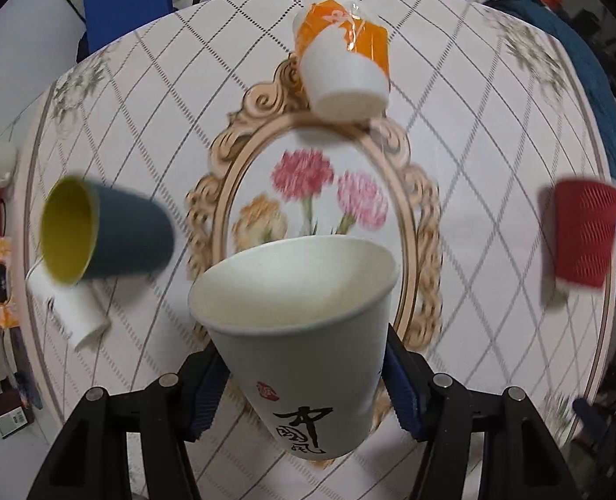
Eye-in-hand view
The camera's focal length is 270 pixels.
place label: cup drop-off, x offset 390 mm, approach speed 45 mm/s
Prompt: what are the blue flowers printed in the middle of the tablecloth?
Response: they're not blue, they're red, pink and yellowish

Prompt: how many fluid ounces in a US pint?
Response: 16 US fluid ounces

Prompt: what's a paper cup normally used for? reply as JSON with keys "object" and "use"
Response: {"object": "paper cup", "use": "holding drinks"}

Prompt: Which object lies further away from the lens, the orange-and-white cup near <342, 58> or the white paper cup near <302, 331>?
Response: The orange-and-white cup

Prompt: What's the distance from my viewpoint to the spot at pixel <481, 199>?
Response: Around 23.7 centimeters

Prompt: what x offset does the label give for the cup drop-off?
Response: The x offset for the cup drop-off is 390 mm.

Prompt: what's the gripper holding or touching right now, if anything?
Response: a white paper cup

